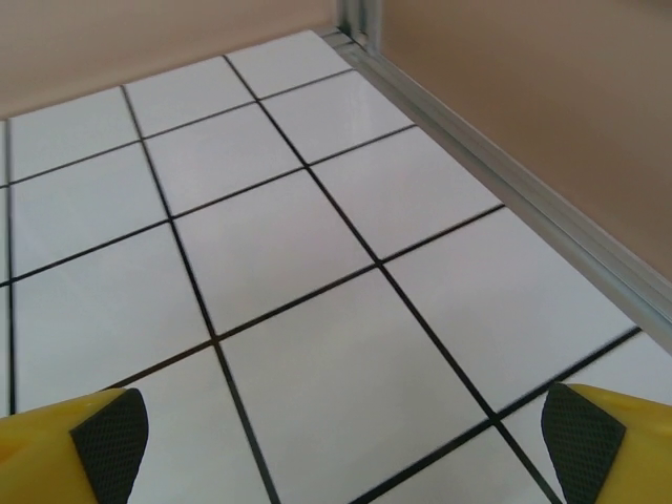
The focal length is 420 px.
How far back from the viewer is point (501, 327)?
21.3 cm

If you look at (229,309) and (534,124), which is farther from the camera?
(534,124)

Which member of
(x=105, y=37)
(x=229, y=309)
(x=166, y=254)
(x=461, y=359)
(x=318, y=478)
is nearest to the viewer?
(x=318, y=478)

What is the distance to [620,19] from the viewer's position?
23.1 cm

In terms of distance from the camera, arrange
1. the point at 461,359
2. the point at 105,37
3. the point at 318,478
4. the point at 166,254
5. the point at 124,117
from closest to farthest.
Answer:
the point at 318,478
the point at 461,359
the point at 166,254
the point at 124,117
the point at 105,37

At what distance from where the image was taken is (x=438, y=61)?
0.372 metres

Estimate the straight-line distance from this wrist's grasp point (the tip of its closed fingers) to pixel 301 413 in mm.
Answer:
108

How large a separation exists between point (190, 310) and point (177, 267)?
0.034 metres

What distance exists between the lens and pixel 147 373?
20.9 centimetres

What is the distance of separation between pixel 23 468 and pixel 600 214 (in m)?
0.307

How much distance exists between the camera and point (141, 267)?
251 mm

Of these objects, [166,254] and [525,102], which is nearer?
[166,254]

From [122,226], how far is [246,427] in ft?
0.538

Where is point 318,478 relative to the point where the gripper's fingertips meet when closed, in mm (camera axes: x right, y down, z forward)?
(-9, 60, 82)

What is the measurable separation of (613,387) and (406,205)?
14.9cm

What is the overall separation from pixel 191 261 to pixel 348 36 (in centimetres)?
32.1

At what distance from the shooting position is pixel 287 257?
249 mm

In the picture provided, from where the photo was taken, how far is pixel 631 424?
6.9 centimetres

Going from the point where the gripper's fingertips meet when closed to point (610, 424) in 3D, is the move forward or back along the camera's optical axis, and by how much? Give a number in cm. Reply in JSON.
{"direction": "back", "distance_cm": 2.2}

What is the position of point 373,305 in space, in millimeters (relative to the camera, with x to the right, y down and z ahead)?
(21, 26, 226)

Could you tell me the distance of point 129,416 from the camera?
88 millimetres

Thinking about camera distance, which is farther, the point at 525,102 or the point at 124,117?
the point at 124,117

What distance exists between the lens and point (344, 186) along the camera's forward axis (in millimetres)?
284

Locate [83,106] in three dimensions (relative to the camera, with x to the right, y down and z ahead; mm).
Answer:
(-225, -134, 366)

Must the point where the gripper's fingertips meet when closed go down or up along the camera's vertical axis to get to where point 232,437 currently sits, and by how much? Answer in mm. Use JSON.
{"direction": "down", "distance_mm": 48}

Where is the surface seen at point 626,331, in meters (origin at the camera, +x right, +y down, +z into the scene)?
(0.147, 0.038, 0.208)

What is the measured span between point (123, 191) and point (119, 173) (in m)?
0.022
